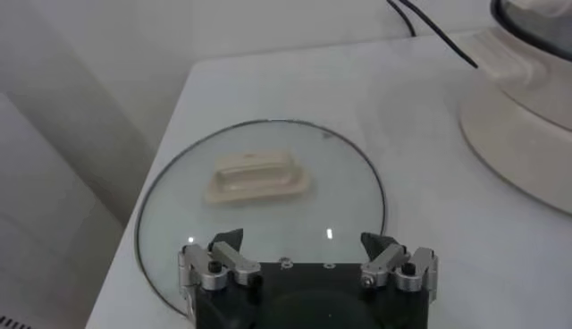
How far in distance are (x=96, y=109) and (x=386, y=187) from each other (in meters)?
0.656

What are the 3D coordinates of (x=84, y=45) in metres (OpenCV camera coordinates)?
(-0.395, -0.234, 0.566)

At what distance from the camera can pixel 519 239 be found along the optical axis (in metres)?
0.283

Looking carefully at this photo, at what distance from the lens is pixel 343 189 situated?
340 millimetres

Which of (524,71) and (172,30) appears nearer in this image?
(524,71)

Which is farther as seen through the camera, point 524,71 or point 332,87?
point 332,87

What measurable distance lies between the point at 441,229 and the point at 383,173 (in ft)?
0.293

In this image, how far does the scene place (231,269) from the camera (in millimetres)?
156

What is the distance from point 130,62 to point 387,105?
0.509 metres

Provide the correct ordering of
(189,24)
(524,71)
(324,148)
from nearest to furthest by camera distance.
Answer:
(524,71)
(324,148)
(189,24)

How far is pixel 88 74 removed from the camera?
23.92 inches

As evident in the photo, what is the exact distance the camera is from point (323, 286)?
0.480ft

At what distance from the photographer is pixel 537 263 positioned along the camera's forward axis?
26.6 cm

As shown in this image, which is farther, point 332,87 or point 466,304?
point 332,87

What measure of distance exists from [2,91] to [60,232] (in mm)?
341

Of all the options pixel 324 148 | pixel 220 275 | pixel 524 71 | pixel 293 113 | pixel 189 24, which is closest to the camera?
pixel 220 275

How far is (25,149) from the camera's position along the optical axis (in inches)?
19.54

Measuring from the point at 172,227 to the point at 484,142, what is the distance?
36.8 cm

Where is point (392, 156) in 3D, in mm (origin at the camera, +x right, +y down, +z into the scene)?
(134, -11, 374)

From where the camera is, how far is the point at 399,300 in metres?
0.140

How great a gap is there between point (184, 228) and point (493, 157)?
354 mm

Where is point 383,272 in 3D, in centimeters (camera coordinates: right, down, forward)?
(5.0, 5.5, 15.1)

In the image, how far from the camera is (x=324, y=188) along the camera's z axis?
343 millimetres
